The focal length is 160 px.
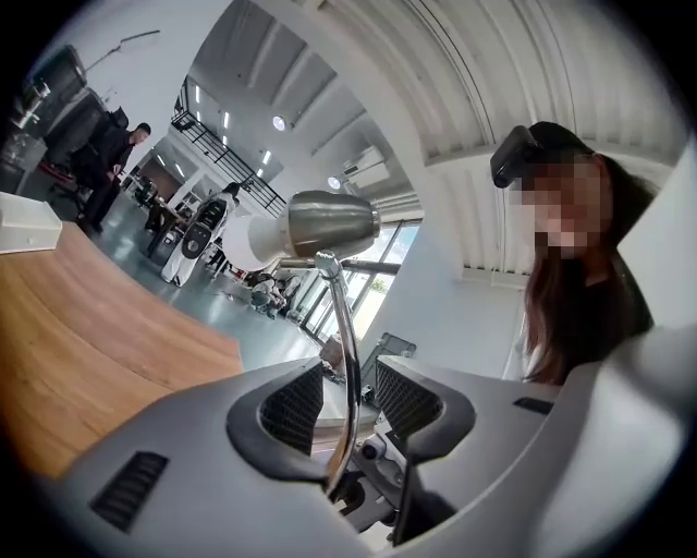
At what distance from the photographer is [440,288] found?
277.8 centimetres

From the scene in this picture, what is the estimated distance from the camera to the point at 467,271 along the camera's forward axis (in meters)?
2.51

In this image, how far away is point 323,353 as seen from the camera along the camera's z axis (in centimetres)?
336.4

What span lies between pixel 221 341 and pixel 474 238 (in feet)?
9.37

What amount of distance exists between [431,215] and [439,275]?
1.52 m

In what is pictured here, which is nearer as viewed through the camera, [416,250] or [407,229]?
[416,250]

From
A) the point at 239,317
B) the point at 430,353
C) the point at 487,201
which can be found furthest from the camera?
the point at 239,317

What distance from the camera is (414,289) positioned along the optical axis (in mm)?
3121

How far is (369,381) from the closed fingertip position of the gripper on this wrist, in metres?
2.94

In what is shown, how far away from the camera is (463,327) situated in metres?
2.18

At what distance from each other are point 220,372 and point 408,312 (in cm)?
297.2

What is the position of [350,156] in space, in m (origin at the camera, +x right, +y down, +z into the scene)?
(0.091, -4.582, 5.307)

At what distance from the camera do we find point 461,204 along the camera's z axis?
1687mm

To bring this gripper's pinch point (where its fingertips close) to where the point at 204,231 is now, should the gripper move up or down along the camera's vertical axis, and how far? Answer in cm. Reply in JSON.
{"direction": "up", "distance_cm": 66.2}

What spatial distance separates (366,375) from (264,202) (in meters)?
6.55

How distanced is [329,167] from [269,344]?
6944 millimetres

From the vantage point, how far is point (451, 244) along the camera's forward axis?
2.08 meters

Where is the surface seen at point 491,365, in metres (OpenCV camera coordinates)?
(1.933, 1.159, 1.648)

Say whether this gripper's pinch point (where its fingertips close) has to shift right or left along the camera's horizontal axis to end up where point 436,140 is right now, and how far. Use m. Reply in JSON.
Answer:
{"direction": "right", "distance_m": 0.847}

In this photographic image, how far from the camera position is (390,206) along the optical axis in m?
5.11

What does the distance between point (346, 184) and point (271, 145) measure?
346.1cm

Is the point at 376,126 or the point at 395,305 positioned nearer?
the point at 395,305

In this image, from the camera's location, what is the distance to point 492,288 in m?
2.14

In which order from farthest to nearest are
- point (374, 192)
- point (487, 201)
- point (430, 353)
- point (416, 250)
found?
point (374, 192)
point (416, 250)
point (430, 353)
point (487, 201)

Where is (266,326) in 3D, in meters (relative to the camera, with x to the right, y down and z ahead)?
(-1.727, 0.998, 3.231)

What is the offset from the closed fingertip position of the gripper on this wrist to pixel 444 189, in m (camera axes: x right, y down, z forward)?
(1.113, -1.099, 1.497)

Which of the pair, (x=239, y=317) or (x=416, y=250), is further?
(x=416, y=250)
